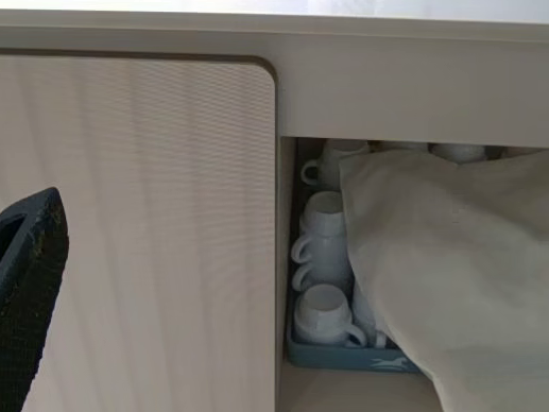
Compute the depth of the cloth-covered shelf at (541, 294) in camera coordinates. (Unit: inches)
The camera is 31.0 inches from the cloth-covered shelf at (541, 294).
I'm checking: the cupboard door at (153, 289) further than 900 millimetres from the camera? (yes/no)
No.
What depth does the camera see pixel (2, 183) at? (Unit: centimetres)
It's about 61.5 centimetres away.
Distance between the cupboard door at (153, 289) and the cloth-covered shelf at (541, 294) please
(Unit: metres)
Around 0.437 metres, point to point.
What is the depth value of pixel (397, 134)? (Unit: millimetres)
The depth is 572 millimetres.
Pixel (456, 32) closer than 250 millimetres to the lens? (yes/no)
No.
